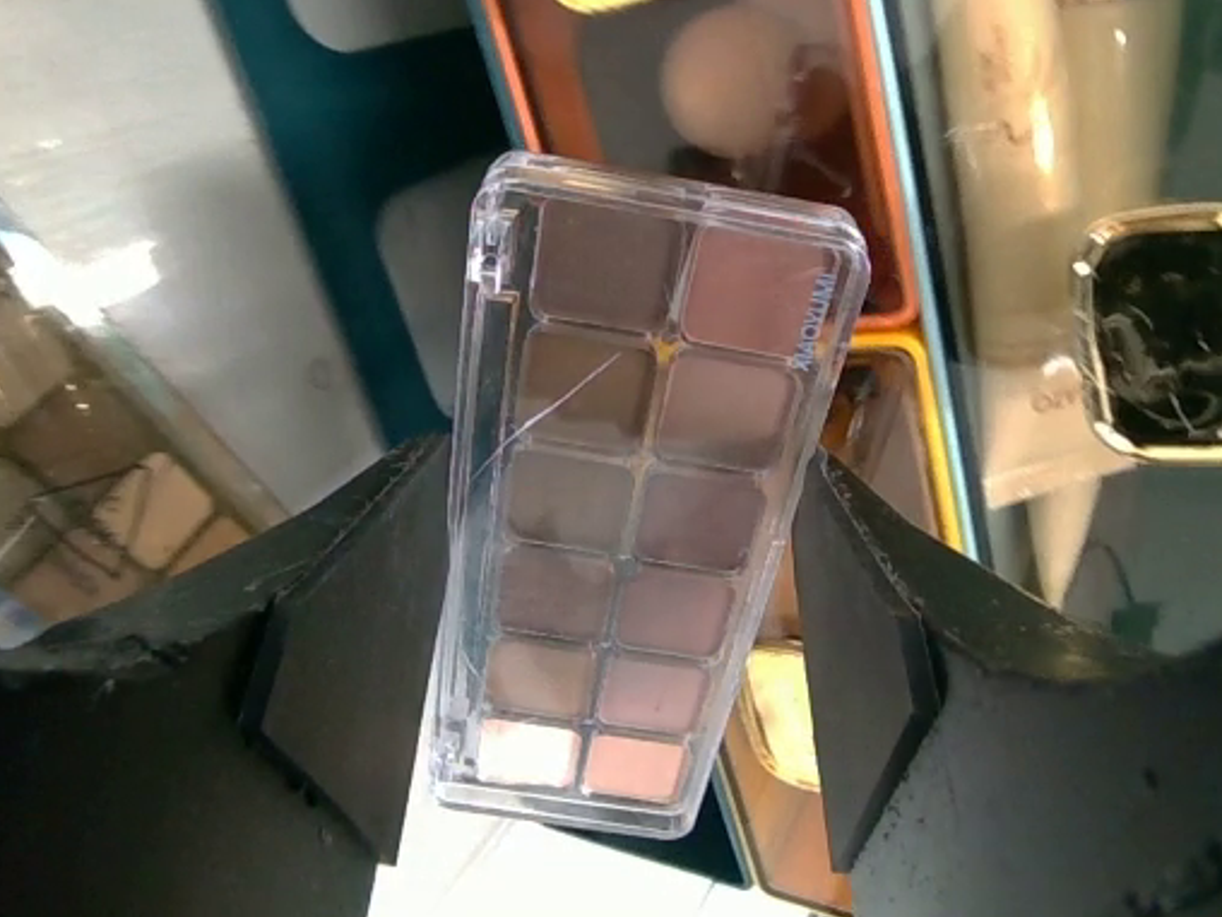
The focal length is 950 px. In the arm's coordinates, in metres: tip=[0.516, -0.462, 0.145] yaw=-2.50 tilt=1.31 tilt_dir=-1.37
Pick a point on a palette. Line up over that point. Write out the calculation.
Palette: at (655, 328)
Spot straight below the gripper: (620, 466)
Error right in the picture ~ -0.018 m (as if seen from straight overhead; perspective puts the point's pixel right of the landing spot)
Error up in the picture ~ 0.017 m
Picture right, in the arm's axes = (cos(yaw), sin(yaw)) = (cos(-2.50), sin(-2.50)) = (-0.801, -0.598)
Picture up, in the arm's axes = (-sin(yaw), cos(yaw)) = (0.598, -0.801)
Move = error right * picture right + error up * picture up = -0.018 * (-0.801, -0.598) + 0.017 * (0.598, -0.801) = (0.025, -0.003) m
Goal = tip + move = (0.516, -0.462) + (0.025, -0.003) = (0.541, -0.465) m
Distance to move = sqrt(0.025**2 + (-0.003)**2) = 0.025 m
Lined up before moving (within 0.02 m)? 0.025 >= 0.02, so no
